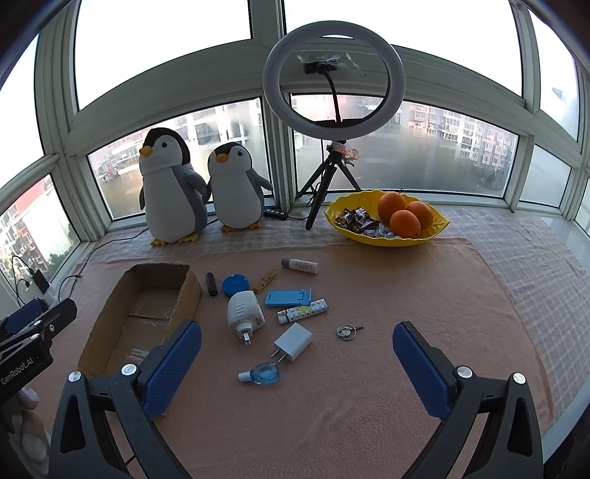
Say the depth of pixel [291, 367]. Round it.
30 centimetres

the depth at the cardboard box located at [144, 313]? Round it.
37 centimetres

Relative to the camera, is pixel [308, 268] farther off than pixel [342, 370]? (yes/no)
yes

